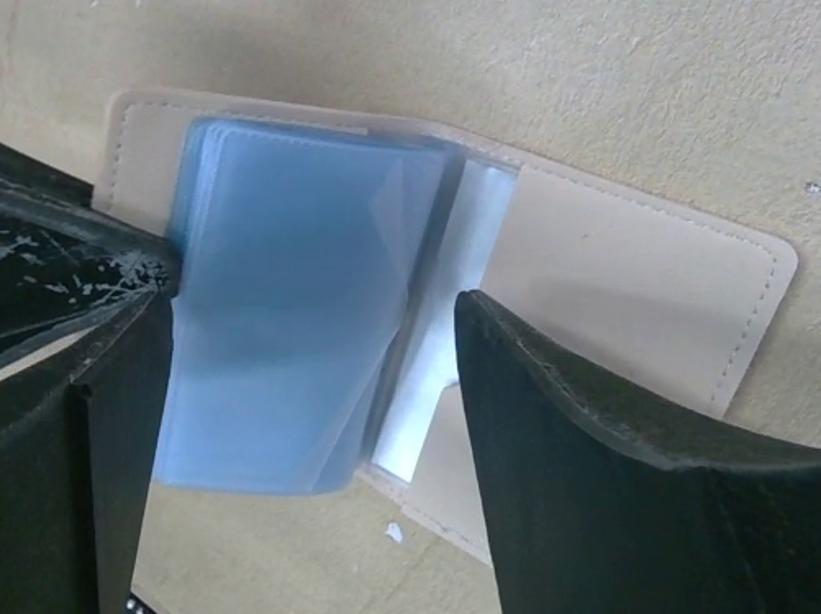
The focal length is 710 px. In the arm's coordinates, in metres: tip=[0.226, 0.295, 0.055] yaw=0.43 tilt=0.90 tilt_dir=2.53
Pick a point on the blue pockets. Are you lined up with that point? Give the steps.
Blue pockets: pixel (300, 303)
Where the gripper would land if lowered straight down: (339, 294)
Error right in the image ≈ -0.007 m
Error up in the image ≈ -0.002 m
Image right, in the arm's axes = (cos(yaw), sin(yaw)) = (cos(0.43), sin(0.43)) = (0.909, 0.417)
Image up, in the arm's axes = (-sin(yaw), cos(yaw)) = (-0.417, 0.909)
Move = error right · image right + error up · image up = -0.007 · (0.909, 0.417) + (-0.002) · (-0.417, 0.909) = (-0.006, -0.005) m
Goal = tip + move = (0.226, 0.295) + (-0.006, -0.005) = (0.220, 0.290) m
Distance to move = √((-0.006)² + (-0.005)²) = 0.008 m
Lined up (within 0.02 m)? 0.008 < 0.02, so yes
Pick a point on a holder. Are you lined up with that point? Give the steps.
Holder: pixel (628, 254)
Where the gripper would land if lowered straight down: (339, 294)
Error right in the image ≈ 0.055 m
Error up in the image ≈ 0.009 m
Image right, in the arm's axes = (cos(yaw), sin(yaw)) = (cos(0.43), sin(0.43)) = (0.909, 0.417)
Image up, in the arm's axes = (-sin(yaw), cos(yaw)) = (-0.417, 0.909)
Move = error right · image right + error up · image up = 0.055 · (0.909, 0.417) + 0.009 · (-0.417, 0.909) = (0.046, 0.031) m
Goal = tip + move = (0.226, 0.295) + (0.046, 0.031) = (0.272, 0.326) m
Distance to move = √(0.046² + 0.031²) = 0.055 m
Lined up (within 0.02 m)? 0.055 ≥ 0.02, so no
